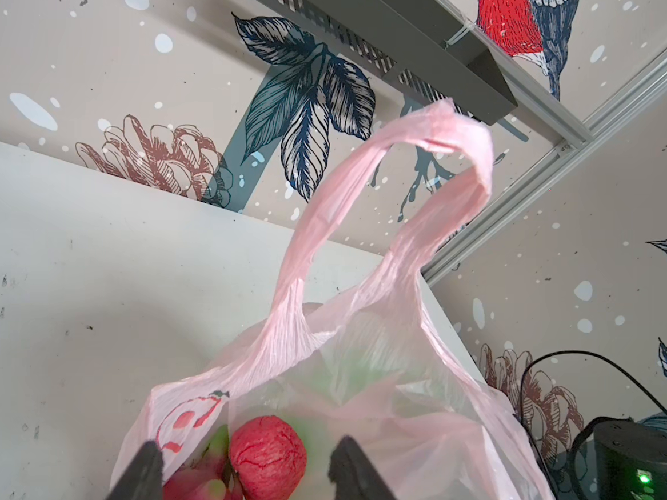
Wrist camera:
**Question:** what depth is point column 200, row 203 at
**Answer:** The range from the camera to point column 200, row 203 is 641 millimeters.

**Question:** Tell me which of point column 28, row 394 and point column 182, row 310 sits nearer to the lens.
**Answer:** Weighing point column 28, row 394 against point column 182, row 310 for camera distance, the nearer is point column 28, row 394.

**Question:** For this image, determine the depth of point column 242, row 73.
**Answer:** Point column 242, row 73 appears at a camera distance of 545 millimeters.

**Question:** Estimate the distance from the camera to point column 638, row 382.
**Answer:** Point column 638, row 382 is at a depth of 787 millimeters.

**Question:** Let me know how far beyond point column 159, row 416 point column 552, row 460 sits along the viewing direction.
**Answer:** Subtracting the depth of point column 159, row 416 from that of point column 552, row 460 gives 650 millimeters.

